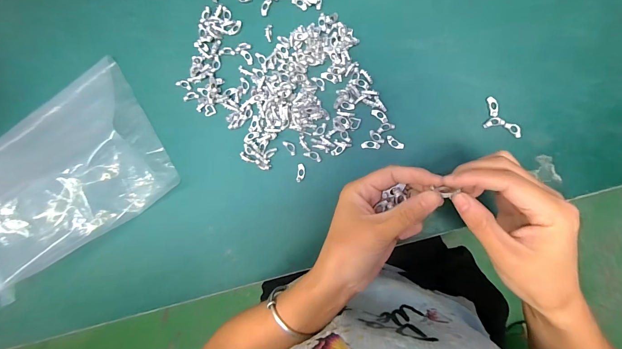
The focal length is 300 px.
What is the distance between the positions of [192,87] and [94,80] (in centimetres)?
13.7

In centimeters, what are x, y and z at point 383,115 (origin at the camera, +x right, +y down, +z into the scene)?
(8.4, -6.9, 34.2)

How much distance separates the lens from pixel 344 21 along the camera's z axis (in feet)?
1.148

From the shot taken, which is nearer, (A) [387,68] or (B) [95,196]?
(A) [387,68]

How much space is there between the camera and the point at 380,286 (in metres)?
0.342

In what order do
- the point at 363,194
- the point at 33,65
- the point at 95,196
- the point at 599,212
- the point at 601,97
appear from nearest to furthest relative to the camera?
the point at 363,194
the point at 601,97
the point at 95,196
the point at 33,65
the point at 599,212

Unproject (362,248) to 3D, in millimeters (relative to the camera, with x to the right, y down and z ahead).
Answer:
(39, 56, 226)

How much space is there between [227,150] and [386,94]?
20.5cm

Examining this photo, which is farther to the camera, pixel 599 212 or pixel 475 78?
pixel 599 212

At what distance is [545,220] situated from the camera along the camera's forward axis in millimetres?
191

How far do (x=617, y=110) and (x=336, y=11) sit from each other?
0.315m

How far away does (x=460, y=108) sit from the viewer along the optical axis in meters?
0.325

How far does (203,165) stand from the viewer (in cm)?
37.9

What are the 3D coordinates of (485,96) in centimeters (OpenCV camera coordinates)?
(19.0, -8.5, 32.3)

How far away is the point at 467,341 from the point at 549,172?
207 mm

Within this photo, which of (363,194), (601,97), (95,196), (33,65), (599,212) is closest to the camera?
(363,194)

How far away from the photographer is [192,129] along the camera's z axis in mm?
382

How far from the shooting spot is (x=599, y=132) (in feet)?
1.001

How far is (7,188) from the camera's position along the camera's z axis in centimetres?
40.8

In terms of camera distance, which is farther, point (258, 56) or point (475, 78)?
point (258, 56)

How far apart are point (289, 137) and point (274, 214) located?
0.322 ft

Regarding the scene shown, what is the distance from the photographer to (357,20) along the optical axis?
0.348 meters

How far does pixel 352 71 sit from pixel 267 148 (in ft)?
0.448
